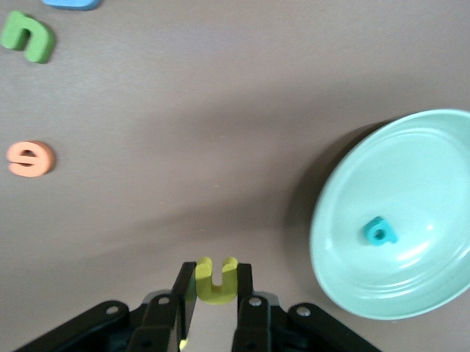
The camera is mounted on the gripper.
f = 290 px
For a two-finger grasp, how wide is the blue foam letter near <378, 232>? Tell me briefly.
Best guess: 0.9 inches.
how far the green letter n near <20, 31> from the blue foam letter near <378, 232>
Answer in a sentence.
It comes to 12.4 inches.
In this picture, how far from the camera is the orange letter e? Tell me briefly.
Roughly 7.8 inches from the viewpoint.
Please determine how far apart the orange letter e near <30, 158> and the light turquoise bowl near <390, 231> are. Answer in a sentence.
I get 11.8 inches.
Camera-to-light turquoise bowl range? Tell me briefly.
Close to 10.2 inches.
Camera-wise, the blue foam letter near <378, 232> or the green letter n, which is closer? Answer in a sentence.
I'd say the green letter n.
